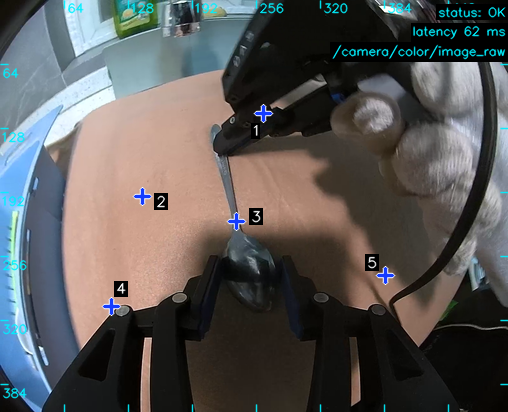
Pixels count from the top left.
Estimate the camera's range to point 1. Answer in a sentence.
The distance between the camera and point 1 comes out to 12.7 cm.
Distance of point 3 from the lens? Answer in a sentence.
Seen from the camera, point 3 lies at a depth of 14.2 cm.
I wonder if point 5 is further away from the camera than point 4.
yes
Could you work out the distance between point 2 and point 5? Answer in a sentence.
The direct distance between point 2 and point 5 works out to 21.9 cm.
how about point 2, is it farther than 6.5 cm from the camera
yes
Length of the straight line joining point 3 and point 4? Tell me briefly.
As the crow flies, point 3 to point 4 is 12.1 cm.
